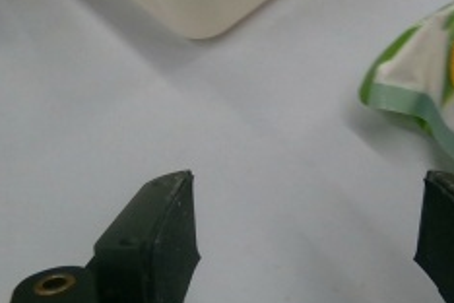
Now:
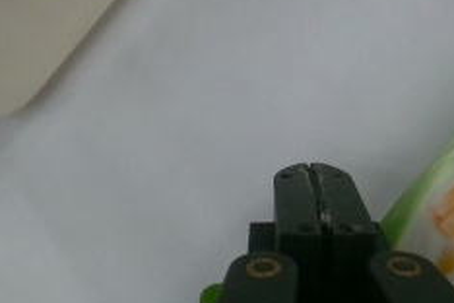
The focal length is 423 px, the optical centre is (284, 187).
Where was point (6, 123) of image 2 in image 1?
[196, 47]
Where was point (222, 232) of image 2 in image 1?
[349, 95]
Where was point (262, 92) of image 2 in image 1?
[369, 35]
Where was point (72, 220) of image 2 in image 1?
[247, 92]
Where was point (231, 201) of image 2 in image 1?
[354, 81]
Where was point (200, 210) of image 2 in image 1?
[335, 86]
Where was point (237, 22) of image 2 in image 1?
[352, 7]
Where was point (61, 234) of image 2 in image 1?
[238, 99]
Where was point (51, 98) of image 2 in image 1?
[230, 36]
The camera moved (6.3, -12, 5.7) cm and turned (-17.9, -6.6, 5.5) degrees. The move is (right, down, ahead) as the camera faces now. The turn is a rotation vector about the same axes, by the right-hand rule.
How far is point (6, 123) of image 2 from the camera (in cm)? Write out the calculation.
In image 1: (196, 47)
Lens distortion: small
With the camera's turn undone = (196, 47) rotated by (17.9, 6.6, -5.5) degrees = (214, -108)
Shift in y = -108 - 123 = -231 px
Pixels from centre = -108 - 187 = -295 px
Depth = (focal length * move down - pixels from centre * move ahead) / shift = (423 * (-12) - (-295) * 5.7) / (-231) = (-5076 - (-1681.5)) / (-231) = -3394.5 / (-231) = 14.7 cm
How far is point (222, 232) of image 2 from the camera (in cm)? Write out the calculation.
In image 1: (349, 95)
Lens distortion: small
With the camera's turn undone = (349, 95) rotated by (17.9, 6.6, -5.5) degrees = (395, -73)
Shift in y = -73 - 232 = -305 px
Pixels from centre = -73 - 187 = -260 px
Depth = (focal length * move down - pixels from centre * move ahead) / shift = (423 * (-12) - (-260) * 5.7) / (-305) = (-5076 - (-1482)) / (-305) = -3594 / (-305) = 11.8 cm
